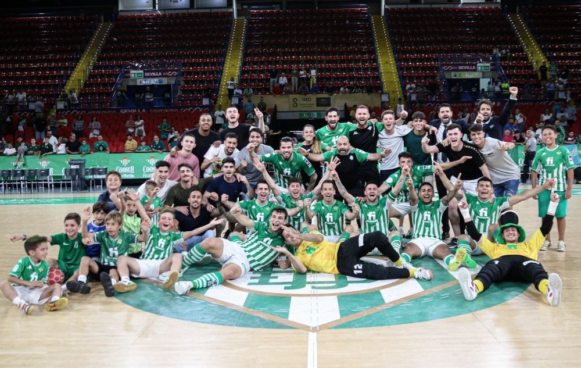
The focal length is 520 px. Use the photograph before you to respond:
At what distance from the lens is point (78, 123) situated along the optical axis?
69.0ft

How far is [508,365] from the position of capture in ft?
12.9

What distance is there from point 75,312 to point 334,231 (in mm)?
3761

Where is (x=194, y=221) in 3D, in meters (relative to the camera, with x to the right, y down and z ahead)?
(-1.43, 0.55, 7.78)

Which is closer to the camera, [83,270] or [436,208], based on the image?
[83,270]

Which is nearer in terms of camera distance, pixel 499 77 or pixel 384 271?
pixel 384 271

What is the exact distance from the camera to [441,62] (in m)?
23.9

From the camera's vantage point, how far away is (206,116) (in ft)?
28.2

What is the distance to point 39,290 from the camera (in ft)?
18.7

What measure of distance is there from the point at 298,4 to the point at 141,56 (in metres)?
11.5

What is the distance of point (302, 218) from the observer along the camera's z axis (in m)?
7.93

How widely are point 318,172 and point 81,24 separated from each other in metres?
27.3

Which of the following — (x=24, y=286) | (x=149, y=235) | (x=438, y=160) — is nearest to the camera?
(x=24, y=286)

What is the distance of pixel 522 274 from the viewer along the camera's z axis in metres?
5.99

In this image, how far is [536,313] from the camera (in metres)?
5.15

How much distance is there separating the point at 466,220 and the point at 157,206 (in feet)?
14.6

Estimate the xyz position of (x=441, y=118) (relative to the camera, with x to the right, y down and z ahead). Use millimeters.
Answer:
(2500, -1075, 8633)

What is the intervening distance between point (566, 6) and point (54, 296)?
1317 inches

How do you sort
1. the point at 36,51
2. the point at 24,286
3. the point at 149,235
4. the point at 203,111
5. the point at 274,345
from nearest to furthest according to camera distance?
1. the point at 274,345
2. the point at 24,286
3. the point at 149,235
4. the point at 203,111
5. the point at 36,51

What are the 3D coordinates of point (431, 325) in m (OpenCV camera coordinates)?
(1.30, 1.31, 4.82)

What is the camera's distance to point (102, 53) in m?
28.1

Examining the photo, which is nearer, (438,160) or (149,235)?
(149,235)

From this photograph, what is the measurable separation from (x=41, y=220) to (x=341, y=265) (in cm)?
783
